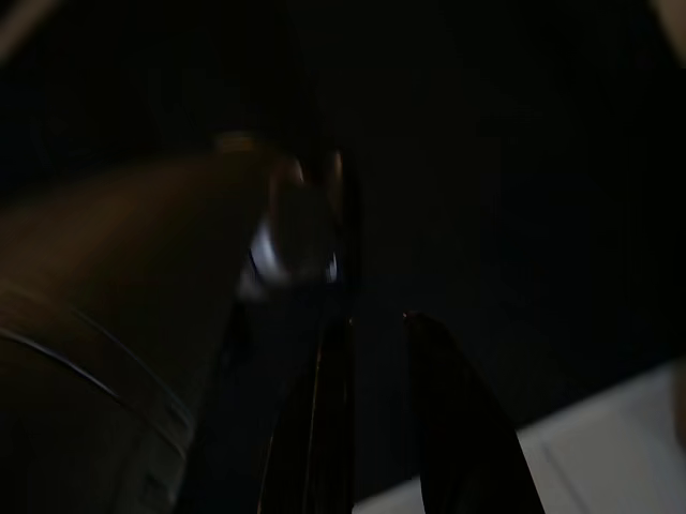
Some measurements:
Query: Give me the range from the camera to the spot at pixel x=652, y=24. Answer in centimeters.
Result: 53.0 cm.
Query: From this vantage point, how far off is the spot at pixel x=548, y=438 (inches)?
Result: 24.8 in.
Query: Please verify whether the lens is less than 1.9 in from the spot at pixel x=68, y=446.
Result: No.
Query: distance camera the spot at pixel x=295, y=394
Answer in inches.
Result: 3.0 in.
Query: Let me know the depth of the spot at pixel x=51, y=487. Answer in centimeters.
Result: 8.7 cm.
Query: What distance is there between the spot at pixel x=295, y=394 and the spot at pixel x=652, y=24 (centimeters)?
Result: 66.8 cm.
